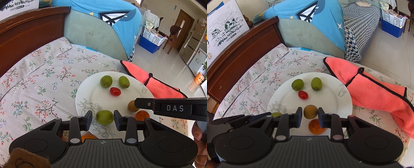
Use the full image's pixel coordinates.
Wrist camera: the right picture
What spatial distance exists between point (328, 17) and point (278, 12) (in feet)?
0.802

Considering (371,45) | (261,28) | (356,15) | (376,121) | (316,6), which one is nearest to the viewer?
(376,121)

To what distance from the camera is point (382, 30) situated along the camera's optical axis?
1033 millimetres

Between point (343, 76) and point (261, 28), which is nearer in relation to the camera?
point (343, 76)

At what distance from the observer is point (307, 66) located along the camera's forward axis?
1.081ft

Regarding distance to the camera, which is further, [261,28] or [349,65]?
[261,28]

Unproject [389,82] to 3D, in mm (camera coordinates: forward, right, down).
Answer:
(206, 229, -14)

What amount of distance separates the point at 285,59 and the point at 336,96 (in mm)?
280

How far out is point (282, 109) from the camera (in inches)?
9.33

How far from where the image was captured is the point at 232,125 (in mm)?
122

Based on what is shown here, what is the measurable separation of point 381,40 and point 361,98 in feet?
4.127

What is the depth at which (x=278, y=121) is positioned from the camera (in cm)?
8.7

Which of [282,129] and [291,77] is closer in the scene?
[282,129]

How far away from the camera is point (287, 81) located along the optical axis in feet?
0.925

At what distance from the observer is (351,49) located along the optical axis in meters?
0.387

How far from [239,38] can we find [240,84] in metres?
0.200

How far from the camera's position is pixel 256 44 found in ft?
1.169

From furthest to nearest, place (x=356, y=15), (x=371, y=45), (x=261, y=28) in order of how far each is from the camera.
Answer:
1. (x=371, y=45)
2. (x=356, y=15)
3. (x=261, y=28)

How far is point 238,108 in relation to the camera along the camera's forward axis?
28.5 centimetres

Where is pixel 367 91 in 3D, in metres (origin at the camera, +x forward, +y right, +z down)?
(0.185, 0.129, 0.010)

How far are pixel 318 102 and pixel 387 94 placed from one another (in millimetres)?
158

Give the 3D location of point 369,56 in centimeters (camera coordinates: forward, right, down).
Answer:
(76.9, 58.7, -30.1)

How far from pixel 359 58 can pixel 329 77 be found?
319 millimetres
